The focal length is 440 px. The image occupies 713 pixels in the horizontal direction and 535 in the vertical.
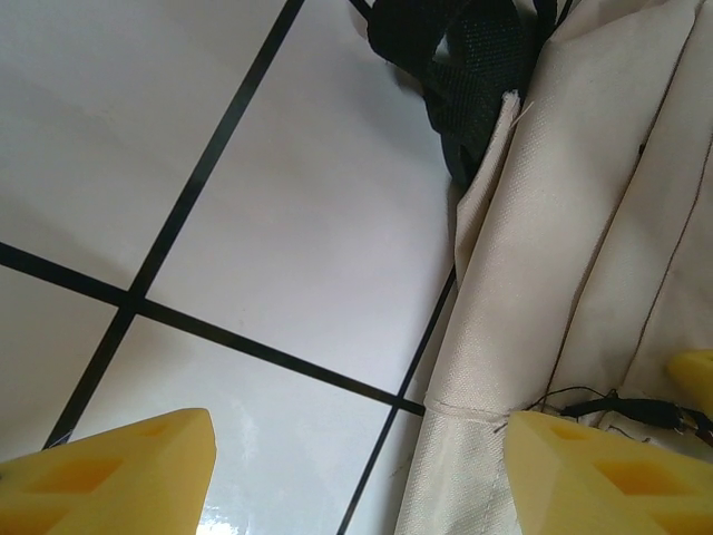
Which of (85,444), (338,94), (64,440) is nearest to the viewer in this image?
(85,444)

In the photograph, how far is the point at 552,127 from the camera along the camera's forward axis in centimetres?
14.7

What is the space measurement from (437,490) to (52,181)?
15.5 centimetres

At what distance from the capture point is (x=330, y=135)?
0.412 feet

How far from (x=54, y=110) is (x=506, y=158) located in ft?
0.428

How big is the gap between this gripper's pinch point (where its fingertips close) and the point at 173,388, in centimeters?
5.0

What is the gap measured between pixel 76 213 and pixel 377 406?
110mm

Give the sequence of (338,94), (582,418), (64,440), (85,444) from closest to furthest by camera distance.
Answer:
1. (85,444)
2. (64,440)
3. (338,94)
4. (582,418)

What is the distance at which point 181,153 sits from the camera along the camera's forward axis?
10.2 centimetres

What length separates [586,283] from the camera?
17.4 centimetres

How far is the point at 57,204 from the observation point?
0.089 m

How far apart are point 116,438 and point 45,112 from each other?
0.064m

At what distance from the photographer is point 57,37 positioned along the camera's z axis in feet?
0.277

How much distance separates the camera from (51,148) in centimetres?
8.7

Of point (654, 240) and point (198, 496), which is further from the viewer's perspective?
point (654, 240)

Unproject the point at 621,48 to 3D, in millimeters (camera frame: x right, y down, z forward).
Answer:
(94, -78, 154)

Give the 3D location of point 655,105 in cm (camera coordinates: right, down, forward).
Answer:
(11.7, -6.4, 16.9)

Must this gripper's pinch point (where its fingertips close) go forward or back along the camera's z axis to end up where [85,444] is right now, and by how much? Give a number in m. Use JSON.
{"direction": "back", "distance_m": 0.019}

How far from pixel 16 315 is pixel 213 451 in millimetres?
49

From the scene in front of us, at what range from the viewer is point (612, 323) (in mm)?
176

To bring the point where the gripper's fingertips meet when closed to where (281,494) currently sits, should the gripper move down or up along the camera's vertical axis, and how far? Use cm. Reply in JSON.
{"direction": "down", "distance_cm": 3.5}

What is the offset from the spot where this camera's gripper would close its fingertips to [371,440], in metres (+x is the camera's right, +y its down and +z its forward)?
(0.005, 0.027, 0.063)

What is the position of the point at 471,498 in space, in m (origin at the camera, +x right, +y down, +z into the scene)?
(0.045, 0.087, 0.166)

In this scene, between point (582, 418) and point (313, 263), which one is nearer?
point (313, 263)

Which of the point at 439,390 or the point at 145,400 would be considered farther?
the point at 439,390

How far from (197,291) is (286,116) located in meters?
0.051

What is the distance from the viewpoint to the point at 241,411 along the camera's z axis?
0.123 metres
